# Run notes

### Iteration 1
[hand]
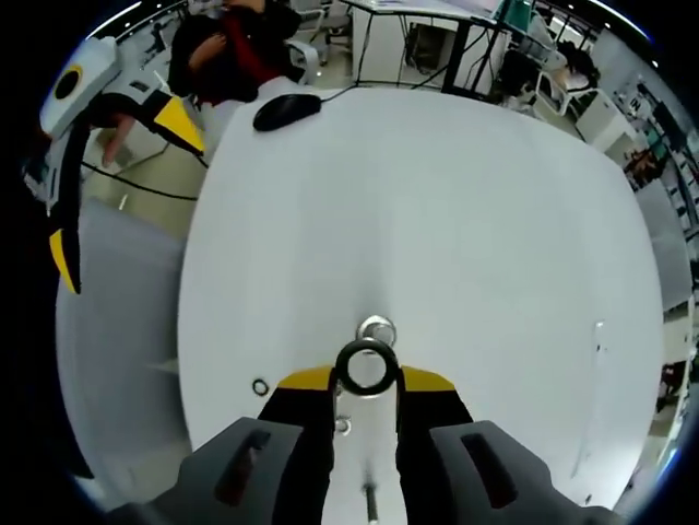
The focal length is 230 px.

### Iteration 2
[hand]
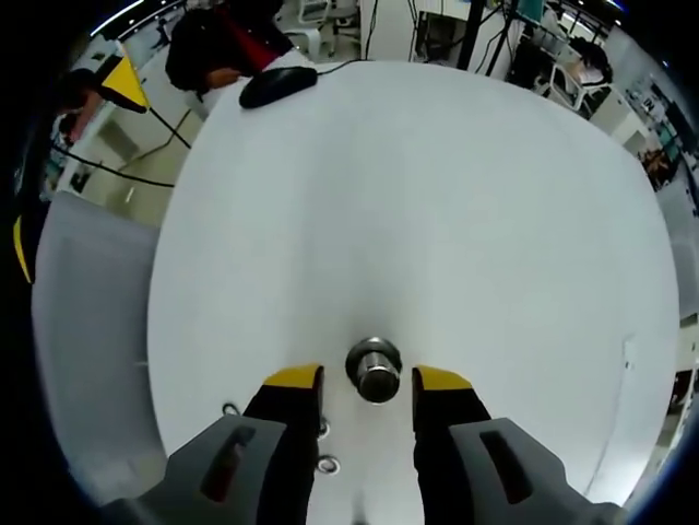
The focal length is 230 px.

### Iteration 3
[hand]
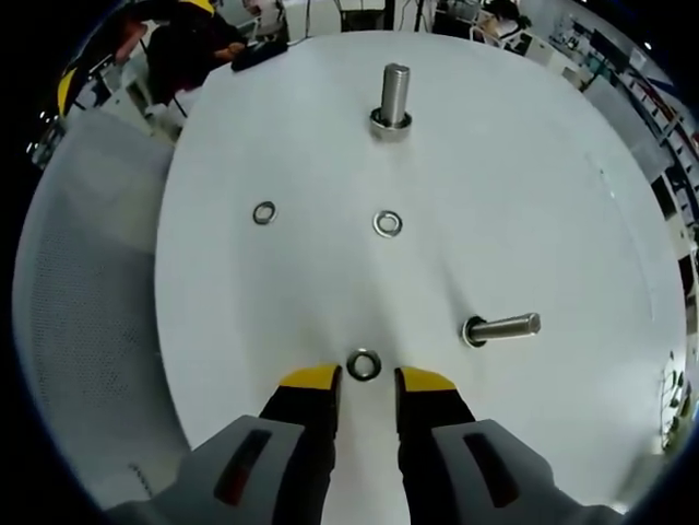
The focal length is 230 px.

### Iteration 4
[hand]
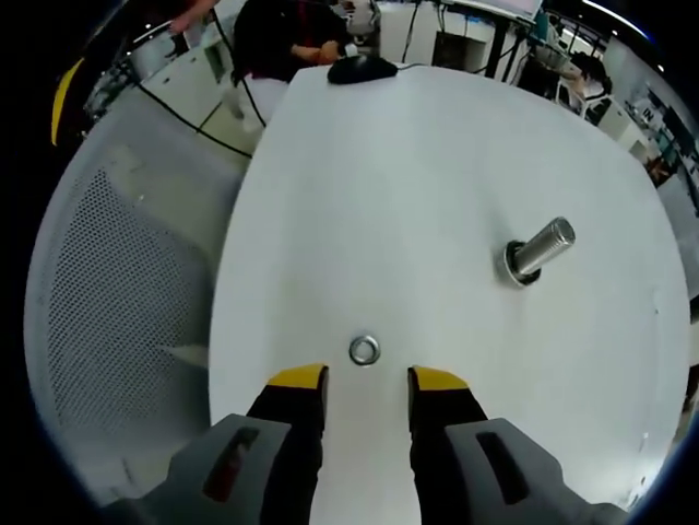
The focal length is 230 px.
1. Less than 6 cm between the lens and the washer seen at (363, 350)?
no
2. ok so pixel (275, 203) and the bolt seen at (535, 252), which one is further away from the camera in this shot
As for pixel (275, 203) and the bolt seen at (535, 252), the farther away is pixel (275, 203).
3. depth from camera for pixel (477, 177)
By my estimate, pixel (477, 177) is 17.9 cm from the camera.
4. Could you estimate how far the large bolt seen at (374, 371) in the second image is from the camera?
The depth of the large bolt seen at (374, 371) in the second image is 8.8 cm.
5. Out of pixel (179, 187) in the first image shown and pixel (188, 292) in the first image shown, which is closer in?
Of pixel (179, 187) in the first image shown and pixel (188, 292) in the first image shown, the camera is closer to pixel (188, 292) in the first image shown.
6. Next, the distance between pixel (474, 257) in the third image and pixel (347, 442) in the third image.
Straight-line distance, pixel (474, 257) in the third image to pixel (347, 442) in the third image: 14.3 cm.
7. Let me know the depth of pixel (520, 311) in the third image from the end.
Pixel (520, 311) in the third image from the end lies at roughly 15.4 cm from the camera.
